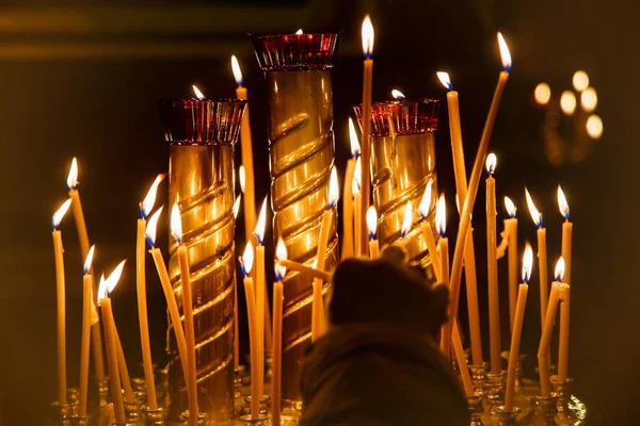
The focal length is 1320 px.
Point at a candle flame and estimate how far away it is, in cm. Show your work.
Position in the image: (261, 224)
Endpoints: (258, 244), (265, 197)
Size in the image = √((265 - 258)² + (244 - 197)²) = 48 px
Real size ≈ 3.7 cm
Depth = focal length × real size / size in the image = 1320 × 3.7 / 48 = 101.8 cm
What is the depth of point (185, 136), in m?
1.08
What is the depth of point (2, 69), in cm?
136.7
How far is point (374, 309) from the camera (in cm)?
88.1
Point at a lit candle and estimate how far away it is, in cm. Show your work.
Position in the image: (476, 182)
Endpoints: (450, 329), (501, 35)
Size in the image = √((501 - 450)² + (329 - 35)²) = 298 px
Real size ≈ 24.0 cm
Depth = focal length × real size / size in the image = 1320 × 24.0 / 298 = 106.3 cm
